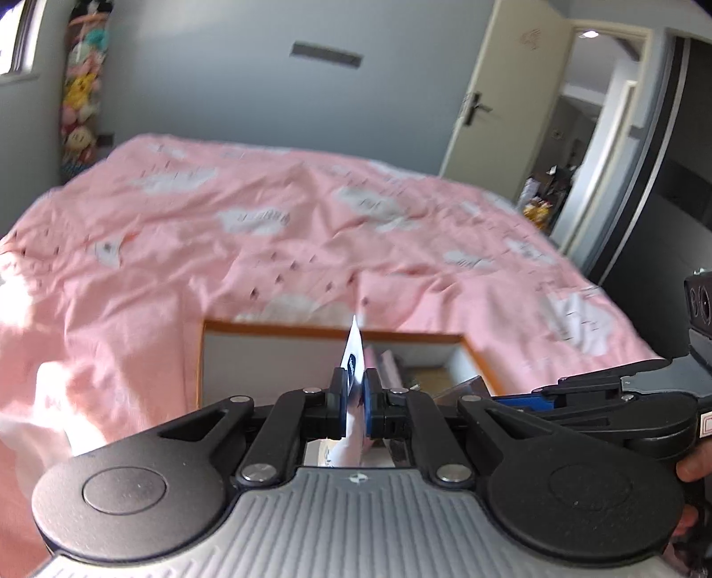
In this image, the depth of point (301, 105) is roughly 1.78 m.
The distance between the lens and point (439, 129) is 2.04 m.
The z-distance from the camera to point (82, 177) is 0.62 m.
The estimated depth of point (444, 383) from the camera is 0.39 m.
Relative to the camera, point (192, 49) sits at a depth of 1.37 m.
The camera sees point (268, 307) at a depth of 0.43 m.
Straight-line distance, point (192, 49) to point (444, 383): 2.15 m.
